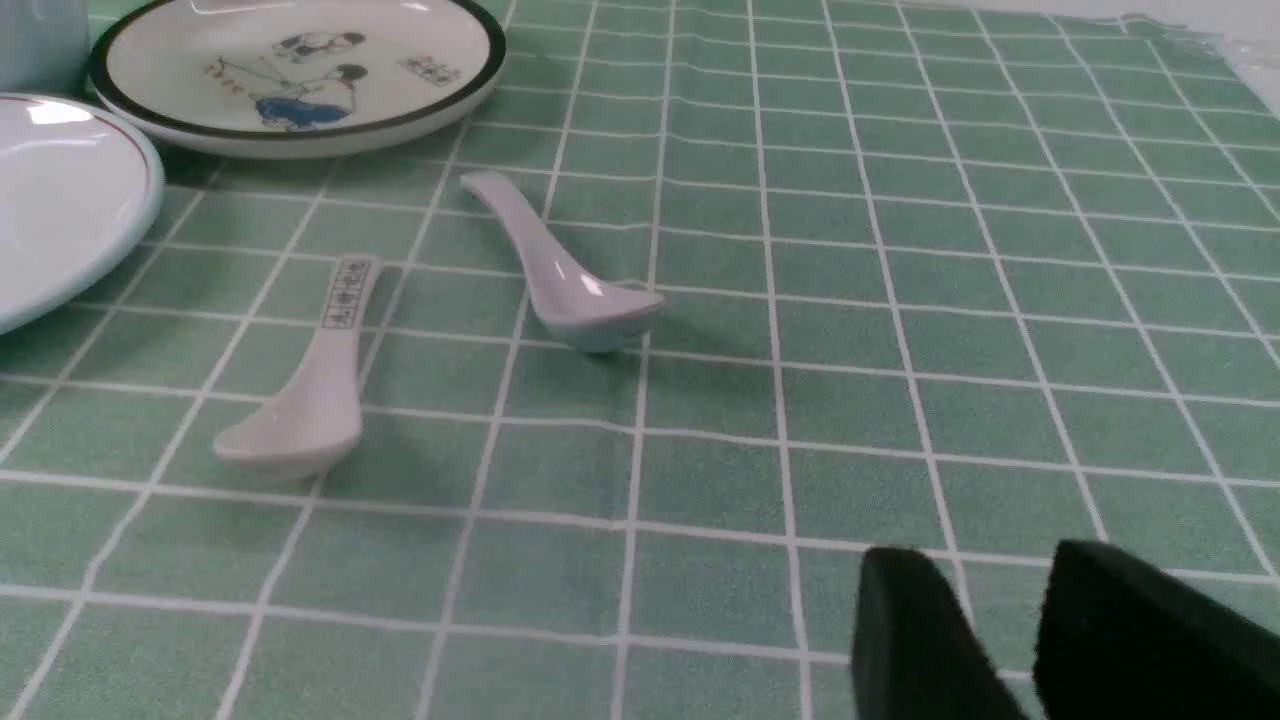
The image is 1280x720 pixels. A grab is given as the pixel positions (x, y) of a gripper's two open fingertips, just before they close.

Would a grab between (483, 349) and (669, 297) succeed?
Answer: Yes

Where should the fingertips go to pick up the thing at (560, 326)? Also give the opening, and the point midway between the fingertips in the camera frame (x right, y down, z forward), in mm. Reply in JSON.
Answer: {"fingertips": [[490, 285], [583, 253]], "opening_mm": 42, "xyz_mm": [-47, -43, 357]}

